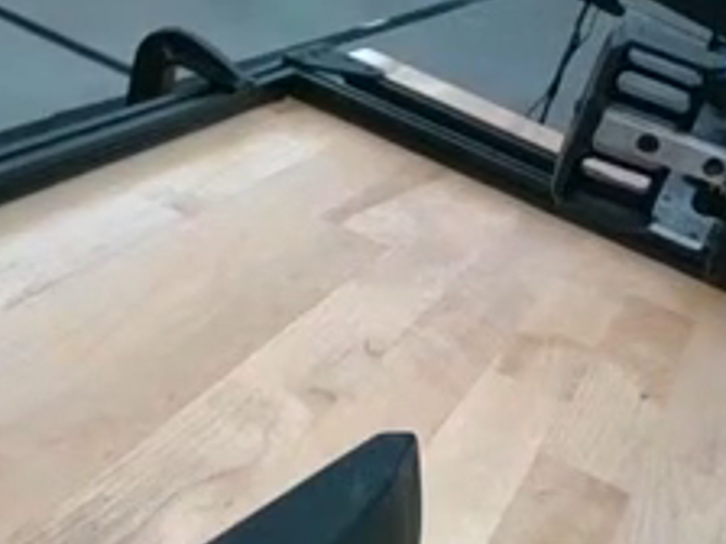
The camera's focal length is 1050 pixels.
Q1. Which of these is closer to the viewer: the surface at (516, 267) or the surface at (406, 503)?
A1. Of the two, the surface at (516, 267) and the surface at (406, 503), the one nearest the camera is the surface at (406, 503).

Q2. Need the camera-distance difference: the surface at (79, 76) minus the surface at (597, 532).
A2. The depth of the surface at (79, 76) exceeds that of the surface at (597, 532) by 94.1 inches.

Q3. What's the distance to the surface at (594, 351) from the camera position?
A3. The surface at (594, 351) appears at a camera distance of 23.1 inches.

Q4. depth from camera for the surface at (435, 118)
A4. The depth of the surface at (435, 118) is 32.4 inches.

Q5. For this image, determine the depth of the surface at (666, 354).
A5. The camera sees the surface at (666, 354) at a depth of 23.8 inches.

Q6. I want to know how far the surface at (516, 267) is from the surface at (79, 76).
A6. Taking depth into account, the surface at (516, 267) and the surface at (79, 76) are 93.4 inches apart.

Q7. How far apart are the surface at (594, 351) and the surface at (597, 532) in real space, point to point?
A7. The 3D distance between the surface at (594, 351) and the surface at (597, 532) comes to 6.1 inches.

